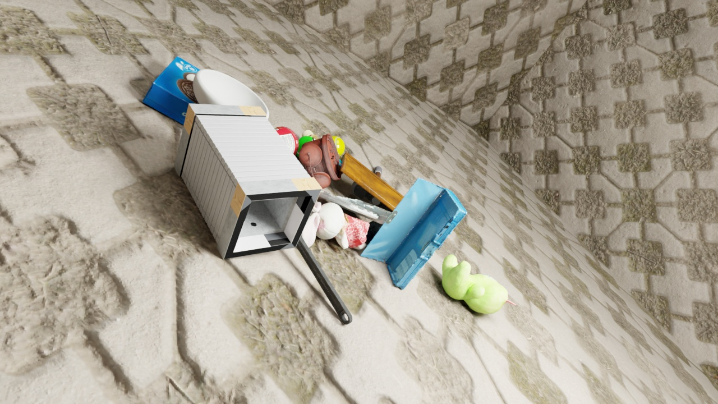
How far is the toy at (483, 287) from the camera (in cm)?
126.8
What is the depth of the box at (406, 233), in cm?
110.5
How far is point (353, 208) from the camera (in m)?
1.179
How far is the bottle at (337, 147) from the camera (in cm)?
143.4
